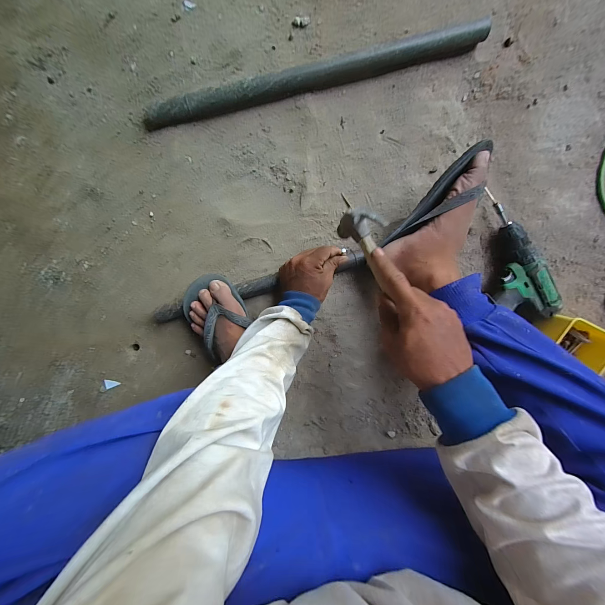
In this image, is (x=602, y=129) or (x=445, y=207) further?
(x=602, y=129)

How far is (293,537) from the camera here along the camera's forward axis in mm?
284

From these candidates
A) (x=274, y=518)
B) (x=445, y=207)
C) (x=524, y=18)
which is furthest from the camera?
(x=524, y=18)

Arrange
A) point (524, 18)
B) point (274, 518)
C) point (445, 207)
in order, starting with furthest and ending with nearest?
point (524, 18)
point (445, 207)
point (274, 518)

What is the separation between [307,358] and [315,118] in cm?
44.7

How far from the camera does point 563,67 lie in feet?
1.528

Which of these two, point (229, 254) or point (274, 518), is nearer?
point (274, 518)

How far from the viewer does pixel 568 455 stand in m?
0.306

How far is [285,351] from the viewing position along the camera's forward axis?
0.361m

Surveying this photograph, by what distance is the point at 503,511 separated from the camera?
9.26 inches

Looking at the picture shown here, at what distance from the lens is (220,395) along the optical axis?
10.96 inches

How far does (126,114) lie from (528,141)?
72.1 cm

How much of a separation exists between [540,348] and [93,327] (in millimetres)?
726

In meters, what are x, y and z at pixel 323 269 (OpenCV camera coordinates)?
(0.034, -0.055, 0.439)

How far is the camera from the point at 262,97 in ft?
1.464

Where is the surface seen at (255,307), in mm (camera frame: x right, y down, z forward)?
(-92, 9, 517)

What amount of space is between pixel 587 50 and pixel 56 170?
95.1 cm

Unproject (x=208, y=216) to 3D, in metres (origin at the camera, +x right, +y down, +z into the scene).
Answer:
(-0.173, -0.158, 0.484)

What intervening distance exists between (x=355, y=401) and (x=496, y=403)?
1.090 ft

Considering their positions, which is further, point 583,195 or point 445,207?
point 583,195

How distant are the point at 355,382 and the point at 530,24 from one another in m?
0.715

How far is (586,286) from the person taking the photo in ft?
1.738

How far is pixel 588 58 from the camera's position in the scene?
0.466 m
